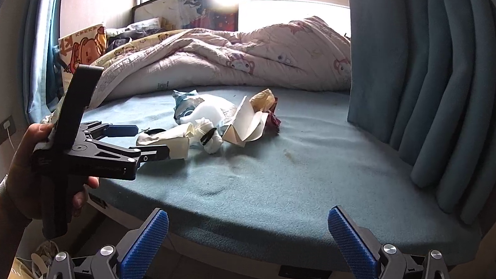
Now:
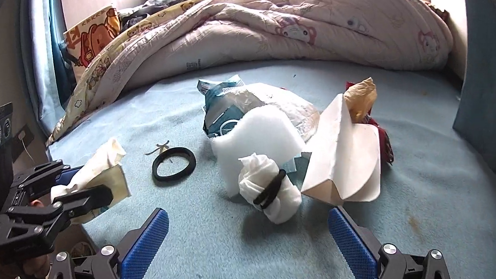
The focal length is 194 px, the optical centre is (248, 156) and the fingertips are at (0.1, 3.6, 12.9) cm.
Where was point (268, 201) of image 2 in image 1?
[207, 140]
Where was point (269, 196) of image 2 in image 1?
[207, 137]
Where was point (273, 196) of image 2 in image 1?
[210, 137]
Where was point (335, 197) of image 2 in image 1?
[238, 139]
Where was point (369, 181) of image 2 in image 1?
[255, 131]
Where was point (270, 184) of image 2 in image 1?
[209, 131]
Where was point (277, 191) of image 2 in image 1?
[211, 135]
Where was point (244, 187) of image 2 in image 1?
[197, 131]
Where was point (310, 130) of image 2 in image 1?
[231, 116]
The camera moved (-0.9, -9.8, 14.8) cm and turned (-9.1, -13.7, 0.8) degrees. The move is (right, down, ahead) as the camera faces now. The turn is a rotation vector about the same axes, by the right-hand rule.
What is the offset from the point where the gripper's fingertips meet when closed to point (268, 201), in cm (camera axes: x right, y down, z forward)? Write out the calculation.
Match in image 1: (207, 140)
Lens distortion: small
With the camera's turn undone = (207, 140) rotated by (9.1, 13.7, -0.8) degrees = (253, 109)
Disparity in y = 109 - 201 = -92 px
Pixels from centre = 109 - 156 = -47 px
Depth = (focal length * move down - pixels from centre * move ahead) / disparity = (194 * (-9.8) - (-47) * 14.8) / (-92) = (-1901.2 - (-695.6)) / (-92) = -1205.6 / (-92) = 13.1 cm
Right of the camera = (x - centre x) * depth / focal length = (268 - 248) * 13.1 / 194 = 1.4 cm
Down from the camera = (y - centre y) * depth / focal length = (201 - 156) * 13.1 / 194 = 3.0 cm
From the fingertips = (right, down, depth) - fingertips = (1.4, 3.0, 13.1) - (0.1, 3.6, 12.9) = (1.3, -0.6, 0.2) cm
Between the fingers? yes
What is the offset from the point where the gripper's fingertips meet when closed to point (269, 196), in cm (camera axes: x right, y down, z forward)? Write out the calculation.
Match in image 1: (207, 137)
Lens distortion: small
With the camera's turn undone = (207, 137) rotated by (9.1, 13.7, -0.8) degrees = (253, 106)
Disparity in y = 106 - 196 = -90 px
Pixels from centre = 106 - 156 = -50 px
Depth = (focal length * move down - pixels from centre * move ahead) / disparity = (194 * (-9.8) - (-50) * 14.8) / (-90) = (-1901.2 - (-740)) / (-90) = -1161.2 / (-90) = 12.9 cm
Right of the camera = (x - centre x) * depth / focal length = (269 - 248) * 12.9 / 194 = 1.4 cm
Down from the camera = (y - centre y) * depth / focal length = (196 - 156) * 12.9 / 194 = 2.7 cm
From the fingertips = (right, down, depth) - fingertips = (1.4, 2.7, 12.9) - (0.1, 3.6, 12.9) = (1.3, -0.9, 0.0) cm
Between the fingers? yes
